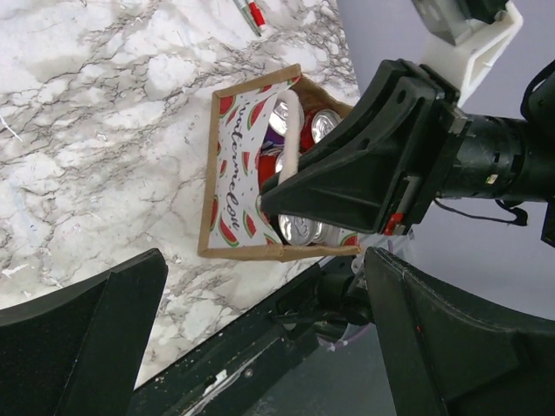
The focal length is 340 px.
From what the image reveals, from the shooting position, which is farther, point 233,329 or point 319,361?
point 319,361

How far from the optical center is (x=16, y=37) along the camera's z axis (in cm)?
33.2

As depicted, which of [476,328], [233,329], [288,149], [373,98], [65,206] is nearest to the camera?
[476,328]

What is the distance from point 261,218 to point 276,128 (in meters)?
0.09

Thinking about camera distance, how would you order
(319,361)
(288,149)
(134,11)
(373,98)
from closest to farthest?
(373,98) < (288,149) < (134,11) < (319,361)

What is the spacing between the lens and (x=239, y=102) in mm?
406

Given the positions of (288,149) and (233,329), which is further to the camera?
(233,329)

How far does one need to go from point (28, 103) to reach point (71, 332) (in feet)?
1.13

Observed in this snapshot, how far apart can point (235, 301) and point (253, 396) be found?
141 mm

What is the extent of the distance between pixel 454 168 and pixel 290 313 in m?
0.38

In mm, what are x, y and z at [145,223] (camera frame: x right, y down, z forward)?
(-154, 18, 401)

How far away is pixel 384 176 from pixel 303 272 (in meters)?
0.37

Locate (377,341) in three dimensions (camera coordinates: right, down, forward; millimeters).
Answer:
(197, 263, 669)

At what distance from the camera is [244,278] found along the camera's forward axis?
0.48 meters

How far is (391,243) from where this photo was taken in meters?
0.70

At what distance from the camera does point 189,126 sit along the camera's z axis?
1.451 ft

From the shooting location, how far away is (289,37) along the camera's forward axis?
56.5 cm

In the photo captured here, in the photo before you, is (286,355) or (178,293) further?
(286,355)

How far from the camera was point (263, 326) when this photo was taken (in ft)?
1.65

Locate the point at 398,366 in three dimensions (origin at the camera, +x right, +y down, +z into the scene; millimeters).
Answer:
(39, 51, 108)

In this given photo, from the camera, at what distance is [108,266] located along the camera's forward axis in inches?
14.70

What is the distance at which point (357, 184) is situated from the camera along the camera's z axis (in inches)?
8.64

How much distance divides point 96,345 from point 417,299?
0.293ft
